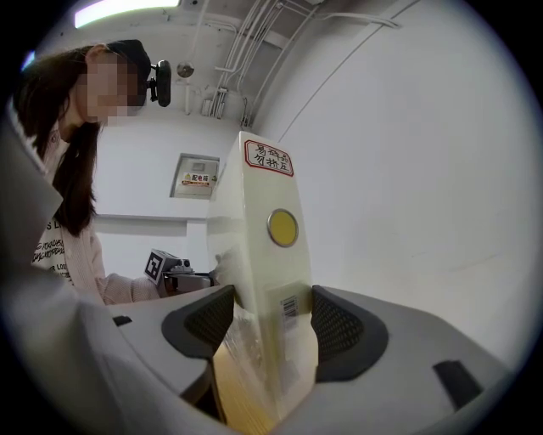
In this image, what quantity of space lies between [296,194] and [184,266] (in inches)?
13.34

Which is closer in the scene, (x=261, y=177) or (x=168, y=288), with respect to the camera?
(x=261, y=177)

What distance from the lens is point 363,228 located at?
1.527 feet

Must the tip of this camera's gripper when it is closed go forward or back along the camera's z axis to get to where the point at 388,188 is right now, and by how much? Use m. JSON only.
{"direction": "forward", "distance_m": 0.270}

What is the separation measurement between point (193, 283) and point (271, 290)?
21.1 cm

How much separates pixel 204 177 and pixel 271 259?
56.51 inches

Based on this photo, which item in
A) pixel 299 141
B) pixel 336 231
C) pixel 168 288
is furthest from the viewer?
pixel 299 141

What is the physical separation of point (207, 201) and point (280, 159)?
4.073 ft

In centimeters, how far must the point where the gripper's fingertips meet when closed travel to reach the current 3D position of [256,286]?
2.0

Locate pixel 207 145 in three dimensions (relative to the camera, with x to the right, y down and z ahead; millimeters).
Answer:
(-784, -888, 1332)

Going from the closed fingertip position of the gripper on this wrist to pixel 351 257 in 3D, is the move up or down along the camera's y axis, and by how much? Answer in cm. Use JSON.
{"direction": "down", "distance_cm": 11.2}

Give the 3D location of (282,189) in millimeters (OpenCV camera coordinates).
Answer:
(8, -25, 106)

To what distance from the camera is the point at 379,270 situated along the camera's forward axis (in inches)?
15.24

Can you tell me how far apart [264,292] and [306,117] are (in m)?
1.091

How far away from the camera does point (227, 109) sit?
145.2cm

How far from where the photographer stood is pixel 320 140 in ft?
2.248

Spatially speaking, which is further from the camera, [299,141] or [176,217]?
[176,217]

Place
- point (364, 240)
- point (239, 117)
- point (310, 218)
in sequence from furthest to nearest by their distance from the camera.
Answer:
point (239, 117)
point (310, 218)
point (364, 240)

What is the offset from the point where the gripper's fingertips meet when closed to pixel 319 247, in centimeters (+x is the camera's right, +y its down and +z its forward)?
(26.4, 10.2, 56.8)

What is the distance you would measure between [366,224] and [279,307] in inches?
20.77

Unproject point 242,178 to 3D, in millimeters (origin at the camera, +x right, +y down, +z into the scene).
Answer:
(-24, -32, 97)

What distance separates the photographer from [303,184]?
81.9cm

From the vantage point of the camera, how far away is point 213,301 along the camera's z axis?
7.7 centimetres

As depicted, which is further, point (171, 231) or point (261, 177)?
point (171, 231)

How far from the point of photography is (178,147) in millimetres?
1167

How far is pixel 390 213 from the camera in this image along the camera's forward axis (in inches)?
14.54

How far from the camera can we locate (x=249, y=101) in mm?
1393
